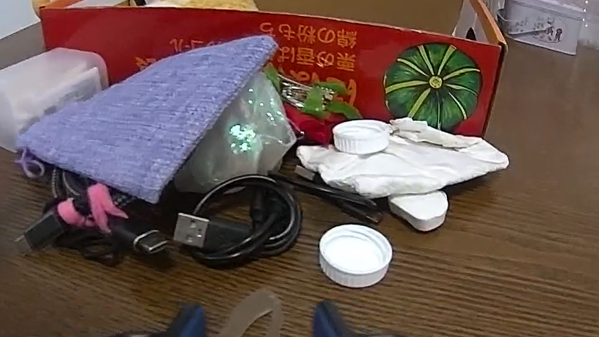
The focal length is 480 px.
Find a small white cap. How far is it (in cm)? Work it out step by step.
Location: (356, 255)
Endpoints: (320, 255), (391, 255)
Apparent size = 391 - 320 = 71 px
Physical size ≈ 3.0 cm
Distance from the camera = focal length × physical size / apparent size = 480 × 3.0 / 71 = 20.3 cm
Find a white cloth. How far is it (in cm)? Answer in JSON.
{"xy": [424, 159], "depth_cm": 23.6}
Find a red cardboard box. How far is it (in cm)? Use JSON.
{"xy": [417, 49], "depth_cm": 25.8}
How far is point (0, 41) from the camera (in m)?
0.528
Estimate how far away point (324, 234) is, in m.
0.218
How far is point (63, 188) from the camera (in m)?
0.225
